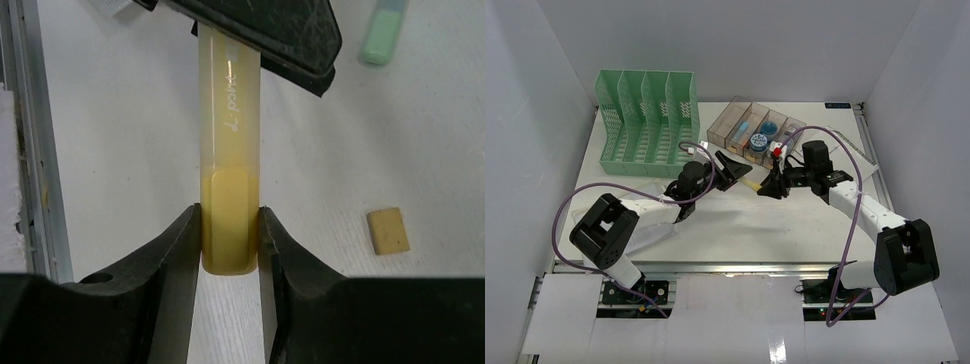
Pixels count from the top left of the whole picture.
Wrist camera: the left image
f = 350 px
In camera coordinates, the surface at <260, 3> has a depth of 9.9cm.
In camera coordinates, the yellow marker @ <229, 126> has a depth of 12.9cm.
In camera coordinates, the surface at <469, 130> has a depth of 27.0cm.
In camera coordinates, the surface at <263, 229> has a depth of 11.8cm.
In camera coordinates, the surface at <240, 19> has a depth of 10.0cm.
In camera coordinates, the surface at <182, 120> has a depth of 32.5cm.
